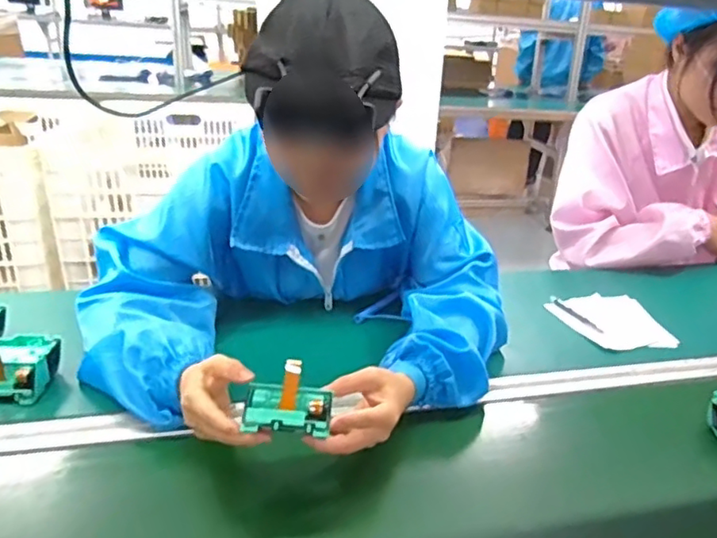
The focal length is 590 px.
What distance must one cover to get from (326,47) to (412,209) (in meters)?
0.258

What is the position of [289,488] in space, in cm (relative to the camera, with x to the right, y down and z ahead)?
(-6.0, 20.0, 55.8)

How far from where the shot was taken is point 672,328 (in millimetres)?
953

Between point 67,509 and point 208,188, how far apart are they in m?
0.372

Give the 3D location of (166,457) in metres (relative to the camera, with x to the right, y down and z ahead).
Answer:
(-0.179, 0.178, 0.593)

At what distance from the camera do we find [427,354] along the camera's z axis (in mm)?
640

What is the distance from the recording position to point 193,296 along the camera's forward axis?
772 mm

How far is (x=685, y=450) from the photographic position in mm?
605

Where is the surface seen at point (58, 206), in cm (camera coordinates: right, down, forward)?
(-67.8, -14.6, 142.2)

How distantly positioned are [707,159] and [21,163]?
141.0cm

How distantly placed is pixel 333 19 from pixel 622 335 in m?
0.548

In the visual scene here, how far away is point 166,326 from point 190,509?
197 mm

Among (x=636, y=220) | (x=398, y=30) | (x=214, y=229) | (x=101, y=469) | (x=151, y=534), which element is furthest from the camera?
(x=398, y=30)

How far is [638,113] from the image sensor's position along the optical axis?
39.92 inches

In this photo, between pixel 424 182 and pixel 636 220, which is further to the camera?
pixel 636 220

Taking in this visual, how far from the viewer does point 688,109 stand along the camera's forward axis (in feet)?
3.152

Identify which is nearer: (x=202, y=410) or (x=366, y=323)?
(x=202, y=410)

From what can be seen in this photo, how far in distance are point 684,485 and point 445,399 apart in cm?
25.5

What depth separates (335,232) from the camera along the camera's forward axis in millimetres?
792

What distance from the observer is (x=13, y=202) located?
4.611 ft

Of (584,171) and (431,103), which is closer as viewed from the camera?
(584,171)

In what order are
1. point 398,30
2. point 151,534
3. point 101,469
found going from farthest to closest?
point 398,30 > point 101,469 > point 151,534

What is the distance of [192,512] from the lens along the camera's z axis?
21.47 inches
